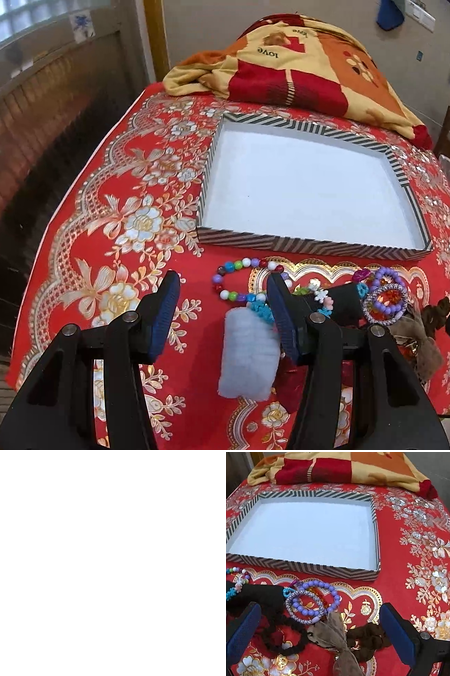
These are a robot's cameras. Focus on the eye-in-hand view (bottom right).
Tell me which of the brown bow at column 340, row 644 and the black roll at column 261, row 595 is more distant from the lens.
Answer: black roll
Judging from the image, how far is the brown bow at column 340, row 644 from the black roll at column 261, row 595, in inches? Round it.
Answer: 5
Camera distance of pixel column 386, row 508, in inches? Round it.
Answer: 15
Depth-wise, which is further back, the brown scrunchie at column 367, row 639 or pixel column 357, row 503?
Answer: pixel column 357, row 503
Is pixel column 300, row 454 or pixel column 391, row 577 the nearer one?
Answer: pixel column 391, row 577
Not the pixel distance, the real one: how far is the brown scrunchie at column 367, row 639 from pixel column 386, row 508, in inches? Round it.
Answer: 13
